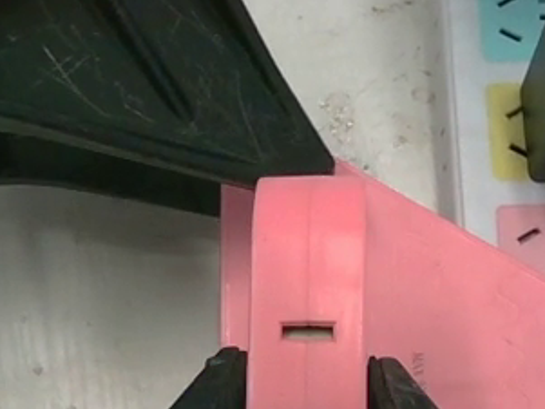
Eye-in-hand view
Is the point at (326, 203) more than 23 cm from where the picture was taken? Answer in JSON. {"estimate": false}
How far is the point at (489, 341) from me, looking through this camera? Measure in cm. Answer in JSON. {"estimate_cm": 19.5}
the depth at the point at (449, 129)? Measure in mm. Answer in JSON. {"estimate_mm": 254}
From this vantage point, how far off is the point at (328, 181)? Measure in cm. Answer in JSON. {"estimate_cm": 11.9}
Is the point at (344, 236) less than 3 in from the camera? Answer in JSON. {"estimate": false}
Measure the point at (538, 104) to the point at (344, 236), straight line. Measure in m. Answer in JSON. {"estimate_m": 0.137}
